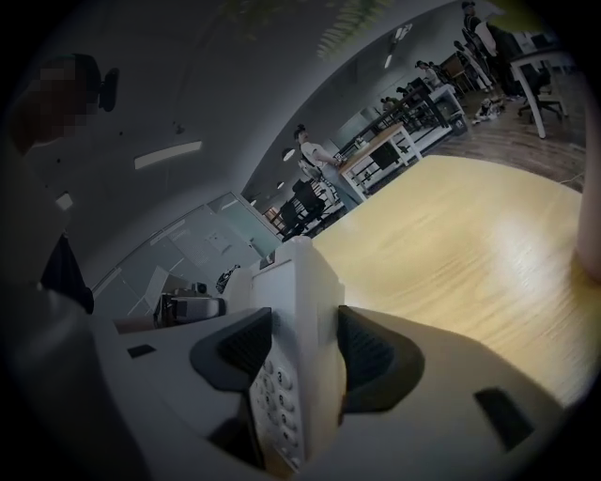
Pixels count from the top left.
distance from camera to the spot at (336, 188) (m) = 2.17
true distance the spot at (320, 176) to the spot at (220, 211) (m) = 2.62
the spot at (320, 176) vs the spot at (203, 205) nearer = spot at (320, 176)
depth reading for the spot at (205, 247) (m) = 2.58
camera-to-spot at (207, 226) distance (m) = 2.80
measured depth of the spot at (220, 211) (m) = 3.21
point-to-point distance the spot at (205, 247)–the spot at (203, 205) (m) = 1.10
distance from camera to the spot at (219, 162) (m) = 3.50
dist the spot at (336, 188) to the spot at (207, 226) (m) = 2.79
